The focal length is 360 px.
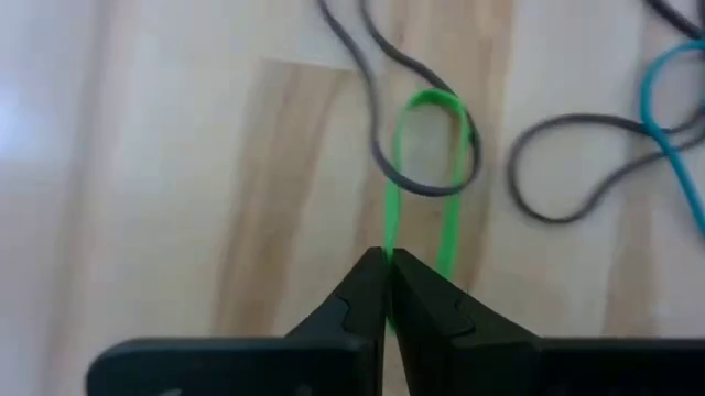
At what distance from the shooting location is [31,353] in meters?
0.121

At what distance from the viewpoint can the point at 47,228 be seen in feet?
0.402

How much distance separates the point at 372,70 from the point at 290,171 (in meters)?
0.045

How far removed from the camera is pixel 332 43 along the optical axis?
0.123 m

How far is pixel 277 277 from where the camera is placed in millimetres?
121

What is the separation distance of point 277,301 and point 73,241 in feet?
0.243

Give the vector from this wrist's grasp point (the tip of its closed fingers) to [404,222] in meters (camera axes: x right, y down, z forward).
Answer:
(0.007, -0.012, 0.011)

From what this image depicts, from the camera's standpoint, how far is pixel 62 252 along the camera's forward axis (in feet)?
0.401

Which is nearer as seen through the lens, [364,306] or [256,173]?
[364,306]

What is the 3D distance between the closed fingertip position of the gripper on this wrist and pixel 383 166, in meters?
0.033

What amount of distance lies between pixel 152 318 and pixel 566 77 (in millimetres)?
164

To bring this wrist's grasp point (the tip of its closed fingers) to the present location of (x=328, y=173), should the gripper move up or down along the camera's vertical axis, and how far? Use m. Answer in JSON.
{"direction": "up", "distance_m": 0.029}

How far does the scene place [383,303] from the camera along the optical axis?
75mm

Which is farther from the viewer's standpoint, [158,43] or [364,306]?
[158,43]

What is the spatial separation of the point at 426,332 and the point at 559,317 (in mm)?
75

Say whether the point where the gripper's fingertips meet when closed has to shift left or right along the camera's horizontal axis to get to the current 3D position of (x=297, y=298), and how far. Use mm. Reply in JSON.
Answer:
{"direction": "left", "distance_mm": 30}

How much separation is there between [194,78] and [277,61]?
2.9 cm

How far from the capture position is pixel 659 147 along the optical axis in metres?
0.120

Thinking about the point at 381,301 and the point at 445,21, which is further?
the point at 445,21

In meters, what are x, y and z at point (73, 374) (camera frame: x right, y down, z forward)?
(-0.097, 0.059, 0.121)

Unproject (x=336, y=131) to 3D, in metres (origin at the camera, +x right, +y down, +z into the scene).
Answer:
(-0.007, -0.024, 0.122)

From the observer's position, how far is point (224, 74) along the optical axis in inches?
4.85

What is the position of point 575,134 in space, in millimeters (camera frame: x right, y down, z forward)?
(75, -23, 121)

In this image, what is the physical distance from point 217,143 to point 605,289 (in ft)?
0.462

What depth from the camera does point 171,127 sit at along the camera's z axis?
12.3 cm
